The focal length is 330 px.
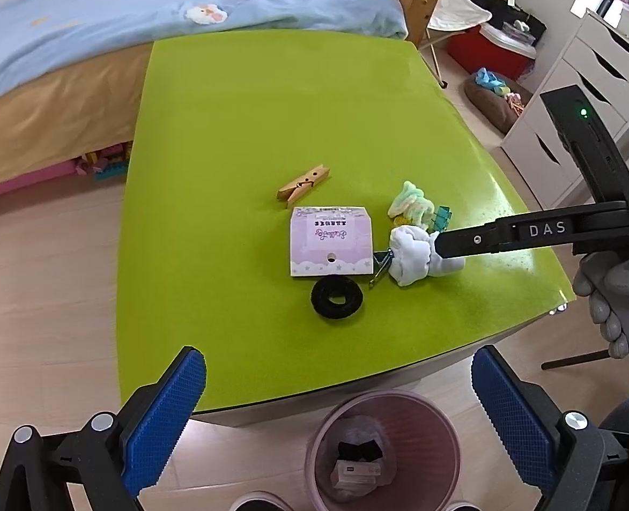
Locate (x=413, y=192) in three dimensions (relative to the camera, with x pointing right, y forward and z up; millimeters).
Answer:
(90, 289, 58)

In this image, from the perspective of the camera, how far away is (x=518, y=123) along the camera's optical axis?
0.98m

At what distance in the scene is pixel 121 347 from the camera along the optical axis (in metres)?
0.23

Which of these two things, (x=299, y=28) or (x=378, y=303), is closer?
(x=378, y=303)

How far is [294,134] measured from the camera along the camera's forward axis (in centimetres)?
35.0

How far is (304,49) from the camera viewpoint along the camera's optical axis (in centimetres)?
46.9

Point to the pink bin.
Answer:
(383, 460)

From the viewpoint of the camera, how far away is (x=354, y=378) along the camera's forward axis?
8.88 inches

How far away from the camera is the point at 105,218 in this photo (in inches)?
27.52

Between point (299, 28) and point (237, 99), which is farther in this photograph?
point (299, 28)

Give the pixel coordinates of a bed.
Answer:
[66, 32]

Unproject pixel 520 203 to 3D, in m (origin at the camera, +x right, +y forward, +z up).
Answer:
(0.273, 0.374, 0.071)

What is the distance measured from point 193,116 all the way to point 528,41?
175.7 cm

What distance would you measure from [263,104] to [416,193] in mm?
219

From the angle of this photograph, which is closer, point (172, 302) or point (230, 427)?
point (172, 302)

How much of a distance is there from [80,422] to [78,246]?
406mm

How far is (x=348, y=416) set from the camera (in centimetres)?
51.8

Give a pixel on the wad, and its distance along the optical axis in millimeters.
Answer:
(410, 263), 247 millimeters

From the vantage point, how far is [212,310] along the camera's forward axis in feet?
0.78

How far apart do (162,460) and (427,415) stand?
419 millimetres
